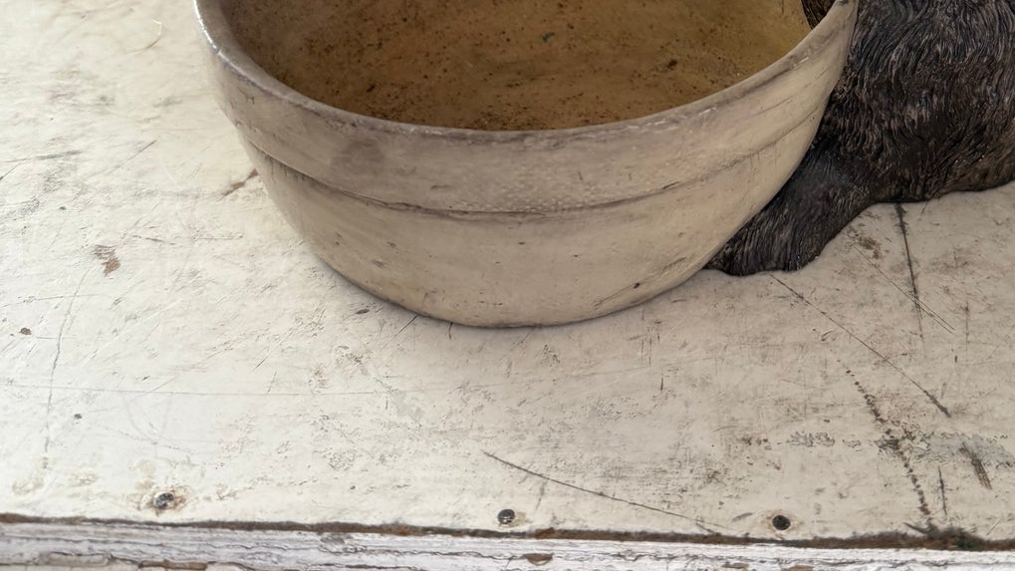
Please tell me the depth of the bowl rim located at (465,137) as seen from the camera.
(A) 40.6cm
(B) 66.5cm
(B) 66.5cm

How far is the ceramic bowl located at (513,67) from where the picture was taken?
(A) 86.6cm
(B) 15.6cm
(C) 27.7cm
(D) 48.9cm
(A) 86.6cm

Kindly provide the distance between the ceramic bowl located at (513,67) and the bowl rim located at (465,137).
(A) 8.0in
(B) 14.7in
(A) 8.0in

